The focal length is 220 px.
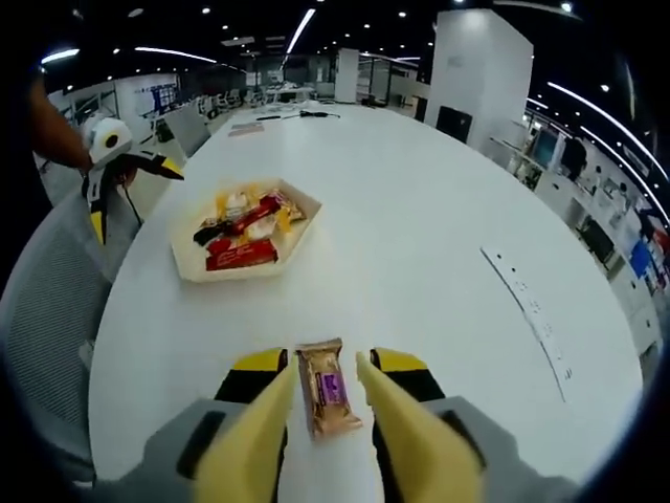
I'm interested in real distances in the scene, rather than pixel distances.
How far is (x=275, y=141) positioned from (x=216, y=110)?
6329 millimetres

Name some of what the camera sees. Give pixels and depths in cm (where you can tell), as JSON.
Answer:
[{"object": "white table", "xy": [440, 231], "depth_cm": 32.1}, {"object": "pale hexagonal tray", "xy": [187, 265], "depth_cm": 23.0}, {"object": "small wrapped snack", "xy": [326, 398], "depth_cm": 14.0}, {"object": "grey mesh chair", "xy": [46, 314]}]

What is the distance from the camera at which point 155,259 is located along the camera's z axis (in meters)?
0.247

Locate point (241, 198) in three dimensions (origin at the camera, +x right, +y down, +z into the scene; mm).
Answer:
(-137, -84, 308)

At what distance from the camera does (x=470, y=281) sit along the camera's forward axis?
0.819 ft

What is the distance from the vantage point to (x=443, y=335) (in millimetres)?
196

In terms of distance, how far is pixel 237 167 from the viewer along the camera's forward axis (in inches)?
18.37

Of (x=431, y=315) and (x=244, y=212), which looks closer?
(x=431, y=315)

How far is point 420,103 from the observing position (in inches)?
107.03

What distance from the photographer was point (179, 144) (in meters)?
0.969

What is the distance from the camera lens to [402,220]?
334mm

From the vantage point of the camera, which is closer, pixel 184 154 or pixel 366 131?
pixel 366 131

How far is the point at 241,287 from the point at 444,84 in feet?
11.067

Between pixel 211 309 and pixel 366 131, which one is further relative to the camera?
pixel 366 131

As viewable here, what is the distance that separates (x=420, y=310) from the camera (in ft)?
0.717

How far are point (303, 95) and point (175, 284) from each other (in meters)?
5.457

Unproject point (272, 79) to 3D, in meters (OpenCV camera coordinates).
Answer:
(-1.638, -4.876, 4.560)

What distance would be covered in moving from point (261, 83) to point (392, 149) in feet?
20.910
